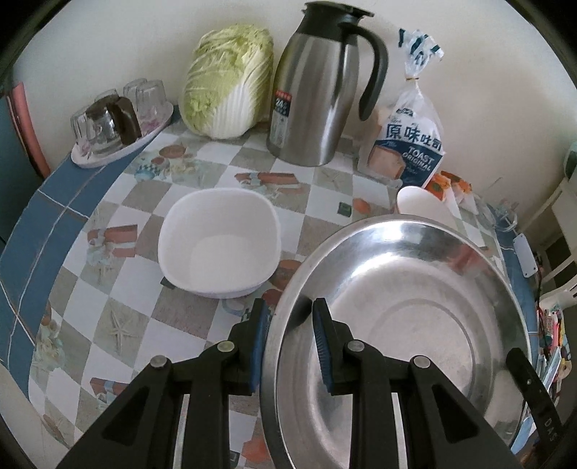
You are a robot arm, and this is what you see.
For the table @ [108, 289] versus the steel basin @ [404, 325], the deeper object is the table.
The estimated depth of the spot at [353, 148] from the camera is 412 millimeters.
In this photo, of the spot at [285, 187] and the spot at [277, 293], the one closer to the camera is the spot at [277, 293].
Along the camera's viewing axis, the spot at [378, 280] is 152 millimeters out.
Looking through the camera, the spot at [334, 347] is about 78 millimeters away.
